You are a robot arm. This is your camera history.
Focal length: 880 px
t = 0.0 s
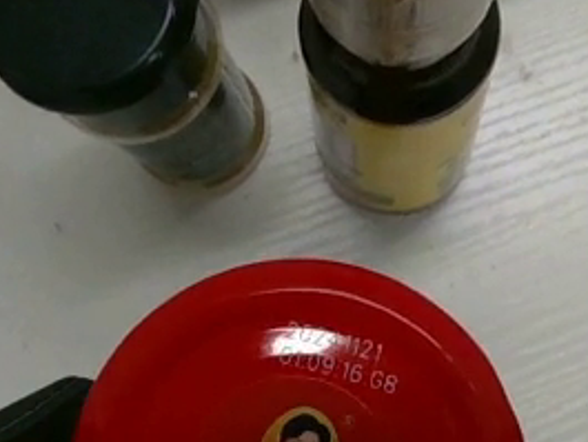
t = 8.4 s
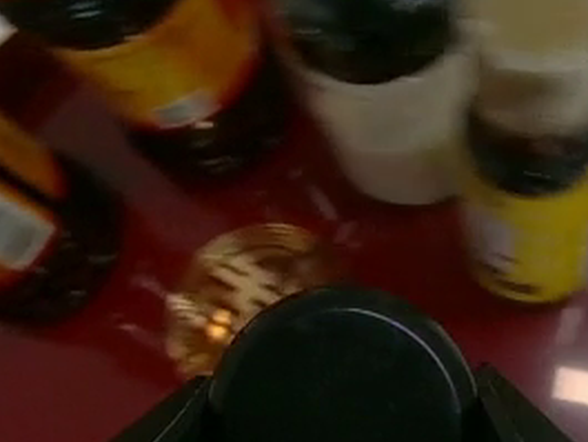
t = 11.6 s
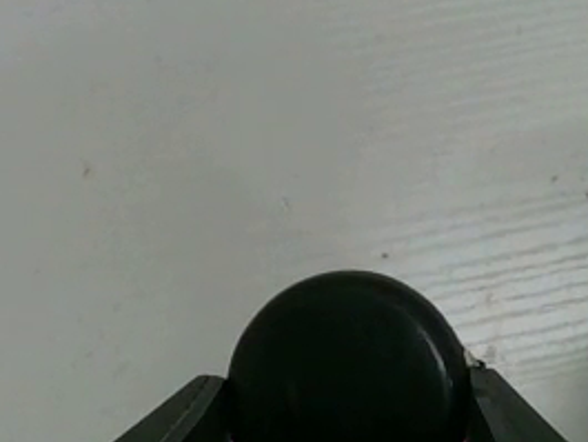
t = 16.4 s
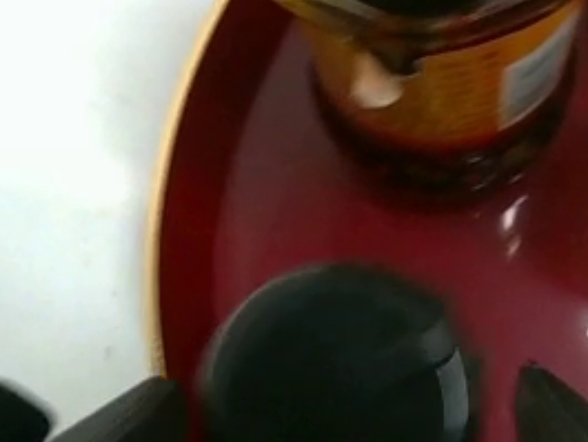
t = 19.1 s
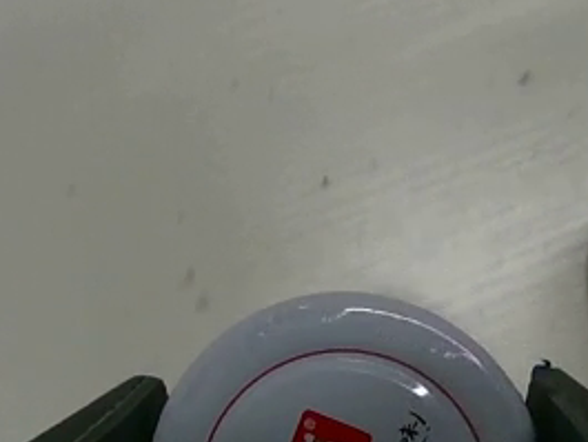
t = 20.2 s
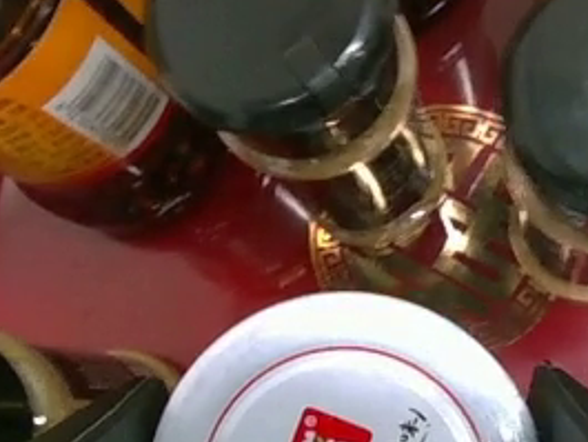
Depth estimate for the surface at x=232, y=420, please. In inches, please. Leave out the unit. 4.7
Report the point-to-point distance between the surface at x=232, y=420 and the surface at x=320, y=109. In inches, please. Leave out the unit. 2.0
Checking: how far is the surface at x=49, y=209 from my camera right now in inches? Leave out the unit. 9.3
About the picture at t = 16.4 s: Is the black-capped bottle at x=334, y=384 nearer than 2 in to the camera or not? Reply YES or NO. NO.
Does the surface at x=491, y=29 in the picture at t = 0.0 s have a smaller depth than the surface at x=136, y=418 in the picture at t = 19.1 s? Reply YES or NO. NO.
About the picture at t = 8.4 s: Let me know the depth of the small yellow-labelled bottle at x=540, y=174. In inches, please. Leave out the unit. 7.6
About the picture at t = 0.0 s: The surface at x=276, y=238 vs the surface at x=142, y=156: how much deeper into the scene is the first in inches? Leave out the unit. 1.6
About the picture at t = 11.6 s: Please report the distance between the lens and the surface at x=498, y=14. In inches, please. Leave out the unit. 10.3
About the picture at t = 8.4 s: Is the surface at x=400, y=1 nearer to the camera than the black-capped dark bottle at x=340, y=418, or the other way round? black-capped dark bottle at x=340, y=418
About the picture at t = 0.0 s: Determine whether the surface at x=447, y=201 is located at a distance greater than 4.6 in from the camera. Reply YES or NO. YES.
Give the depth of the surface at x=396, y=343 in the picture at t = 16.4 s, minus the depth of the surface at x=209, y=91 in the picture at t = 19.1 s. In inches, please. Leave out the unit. -5.0
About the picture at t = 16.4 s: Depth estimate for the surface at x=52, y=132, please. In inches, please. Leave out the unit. 10.2
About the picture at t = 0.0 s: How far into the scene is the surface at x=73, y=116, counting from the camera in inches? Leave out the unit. 6.7
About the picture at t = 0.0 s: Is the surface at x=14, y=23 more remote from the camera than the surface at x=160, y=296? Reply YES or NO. NO.
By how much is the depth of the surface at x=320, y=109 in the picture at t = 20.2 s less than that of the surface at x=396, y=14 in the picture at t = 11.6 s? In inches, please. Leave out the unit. 5.0
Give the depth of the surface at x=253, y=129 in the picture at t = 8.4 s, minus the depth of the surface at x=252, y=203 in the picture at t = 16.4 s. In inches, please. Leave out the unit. 3.0
